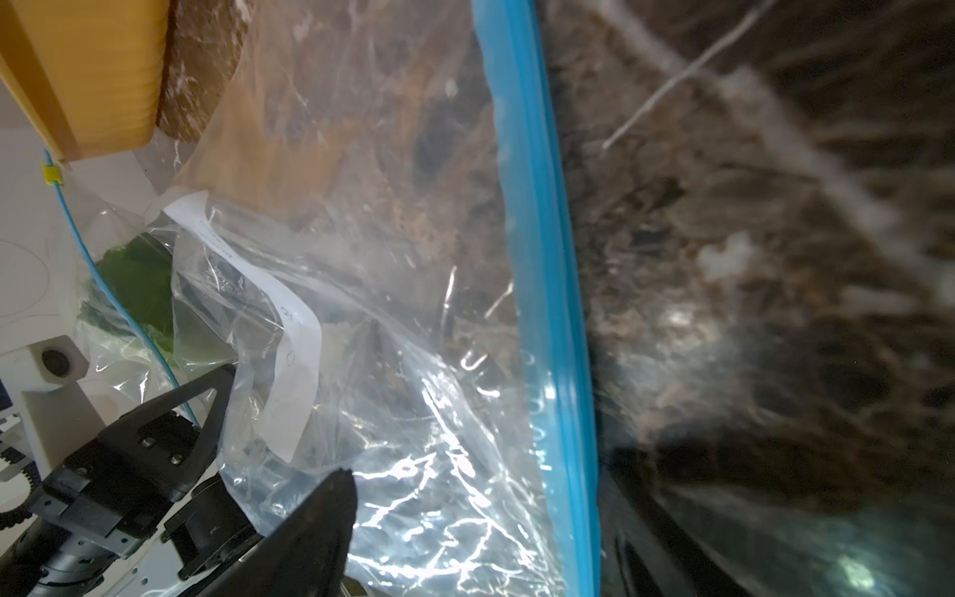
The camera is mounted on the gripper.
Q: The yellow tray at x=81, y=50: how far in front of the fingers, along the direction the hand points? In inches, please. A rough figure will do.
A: 5
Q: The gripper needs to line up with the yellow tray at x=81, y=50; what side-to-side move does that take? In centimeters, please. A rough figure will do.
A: left 19
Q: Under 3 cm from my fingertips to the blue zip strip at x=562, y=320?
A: no
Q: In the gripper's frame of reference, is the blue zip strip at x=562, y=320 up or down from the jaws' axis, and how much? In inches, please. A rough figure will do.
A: up 2
